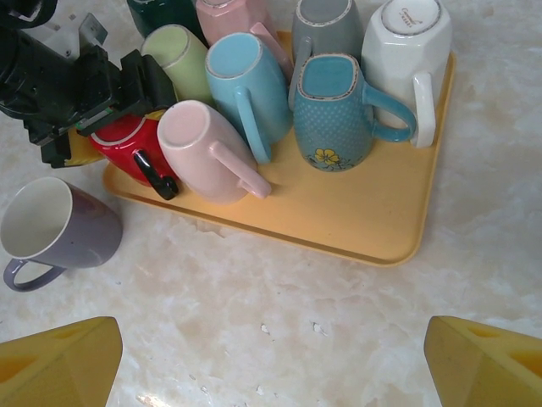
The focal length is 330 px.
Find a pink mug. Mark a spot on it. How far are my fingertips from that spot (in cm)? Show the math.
Where the fingertips would meet: at (273, 333), depth ≈ 9.3 cm
Pink mug: at (206, 152), depth ≈ 30.0 cm
Forward = object depth − fingertip depth = 30.0 − 9.3 = 20.7 cm
Right of the fingertips ≈ -5.9 cm
Down from the fingertips ≈ -8.5 cm
Straight-line distance = √(forward² + right² + down²) = √(20.7² + (-5.9)² + (-8.5)²) = 23.1 cm
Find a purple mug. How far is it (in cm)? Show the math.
Position in the image: (44, 237)
Edge pixels: (35, 180), (68, 268)
Apparent span = √((68 − 35)² + (268 − 180)²) = 94 px
Real span ≈ 9.9 cm
Depth = focal length × real span / apparent span = 330 × 9.9 / 94 = 34.8 cm
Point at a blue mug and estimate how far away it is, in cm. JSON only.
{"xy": [335, 125], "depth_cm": 29.0}
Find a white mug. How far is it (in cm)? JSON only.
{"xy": [407, 42], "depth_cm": 26.5}
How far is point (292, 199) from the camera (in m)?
0.361
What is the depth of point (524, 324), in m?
0.276
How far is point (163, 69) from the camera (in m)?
0.330
